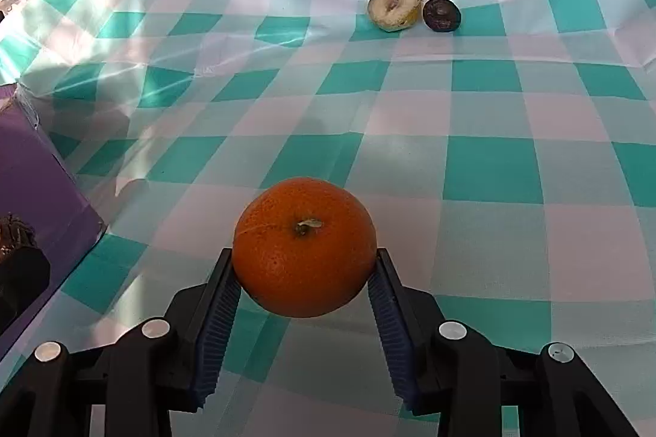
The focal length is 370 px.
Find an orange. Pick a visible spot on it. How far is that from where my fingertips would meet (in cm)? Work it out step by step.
Where the fingertips would meet: pixel (308, 270), depth ~ 12.9 cm
Orange: pixel (303, 248), depth ~ 9.8 cm
Ahead = object depth - fingertip depth = 9.8 - 12.9 = -3.1 cm
Right of the fingertips ~ -0.2 cm
Down from the fingertips ~ -1.5 cm
Straight-line distance = sqrt(ahead**2 + right**2 + down**2) = sqrt((-3.1)**2 + (-0.2)**2 + (-1.5)**2) = 3.4 cm
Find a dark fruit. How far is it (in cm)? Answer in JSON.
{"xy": [440, 14], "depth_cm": 34.5}
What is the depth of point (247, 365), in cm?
14.6
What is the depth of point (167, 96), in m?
0.405
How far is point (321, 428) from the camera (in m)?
0.117
